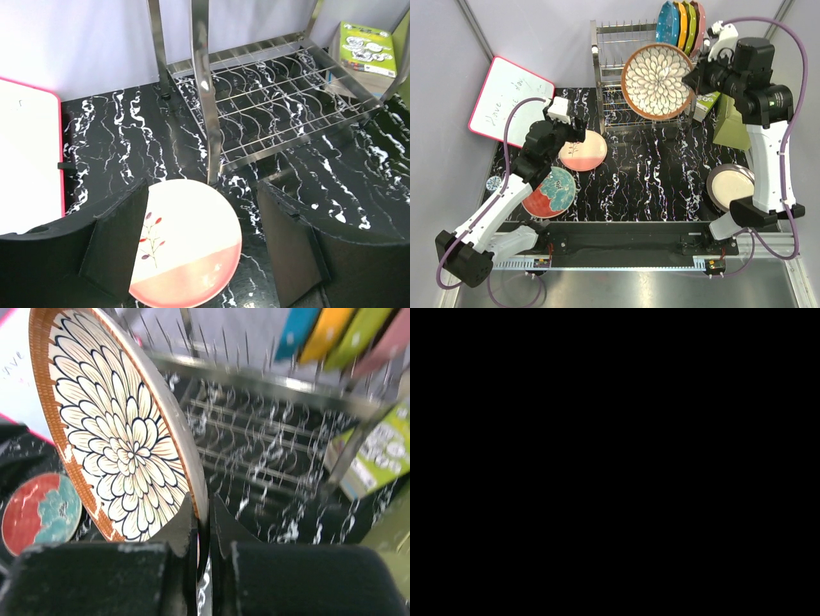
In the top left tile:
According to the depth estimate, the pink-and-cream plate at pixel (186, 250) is 40.5 cm from the camera.
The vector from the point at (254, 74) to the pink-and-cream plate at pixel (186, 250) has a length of 46.3 cm.
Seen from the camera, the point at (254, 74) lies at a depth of 64.5 cm.
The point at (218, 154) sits 38.5 cm from the camera.
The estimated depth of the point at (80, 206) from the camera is 44.7 cm.
